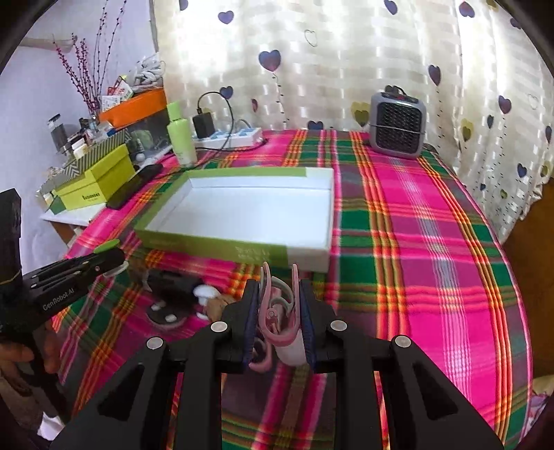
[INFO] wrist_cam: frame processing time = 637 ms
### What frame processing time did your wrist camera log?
My wrist camera logged a frame processing time of 637 ms.

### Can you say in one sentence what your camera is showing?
I can see a table with a tartan cloth, holding a shallow white and green box, a grey speaker-like device and a jumble of small items near my gripper.

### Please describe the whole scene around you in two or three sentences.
I'm looking over a table covered with a bright checked cloth, with a pile of small mixed objects close to my gripper and a shallow open box behind them. A grey device with a grille stands towards the back, and assorted items are crowded on the left. Behind the table hangs a pale curtain with a heart pattern, and another dark gripper arm reaches in from the left.

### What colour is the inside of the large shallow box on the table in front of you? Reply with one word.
White

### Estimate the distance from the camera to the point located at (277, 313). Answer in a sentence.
The camera is 11.3 centimeters from the point located at (277, 313).

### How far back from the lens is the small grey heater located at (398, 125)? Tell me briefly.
Estimated at 32.1 centimeters.

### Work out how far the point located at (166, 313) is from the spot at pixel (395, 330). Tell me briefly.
roughly 19.9 centimeters

